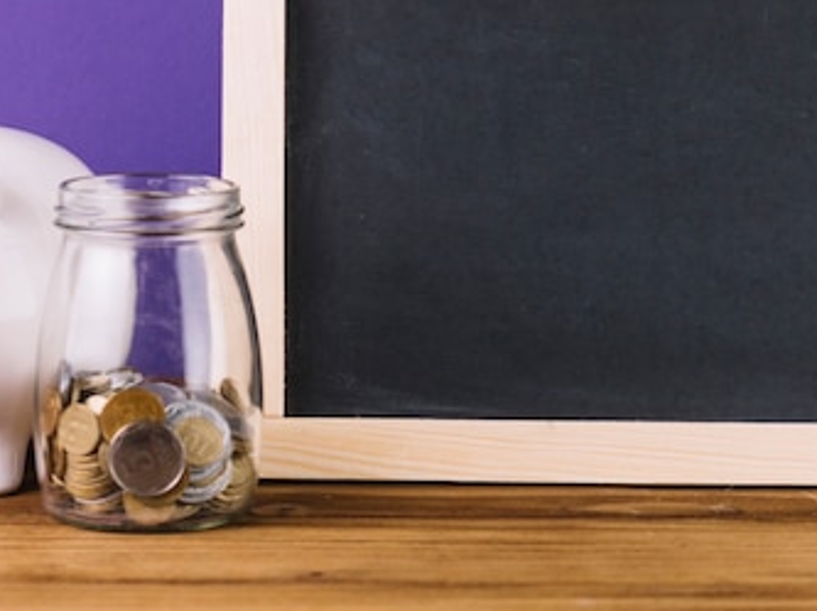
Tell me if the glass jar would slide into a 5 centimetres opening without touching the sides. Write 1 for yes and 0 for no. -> 0
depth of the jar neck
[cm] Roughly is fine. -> 84
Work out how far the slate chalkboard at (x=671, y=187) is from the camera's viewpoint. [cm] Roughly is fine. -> 87
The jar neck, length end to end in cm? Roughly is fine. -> 6
